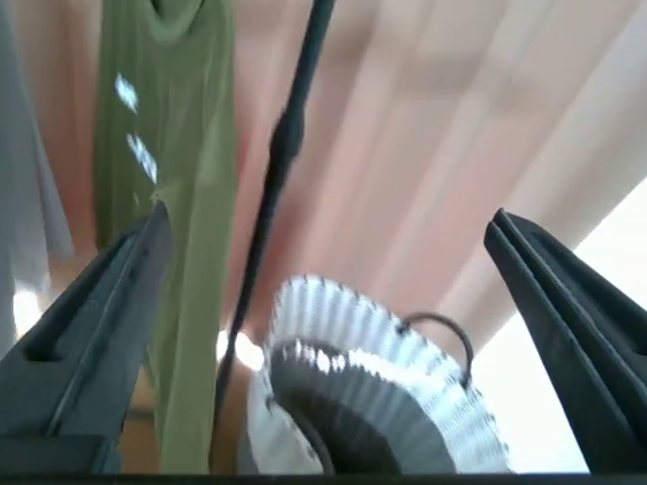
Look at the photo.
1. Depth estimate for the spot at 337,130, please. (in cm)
The camera is 81.2 centimeters from the spot at 337,130.
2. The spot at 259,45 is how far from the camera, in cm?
68.1 centimeters or so.
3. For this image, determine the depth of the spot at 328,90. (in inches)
Maybe 29.8 inches.
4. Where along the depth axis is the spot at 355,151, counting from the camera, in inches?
It's about 33.5 inches away.
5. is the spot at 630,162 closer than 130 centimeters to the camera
Yes
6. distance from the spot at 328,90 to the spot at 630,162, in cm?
~56.5 centimeters
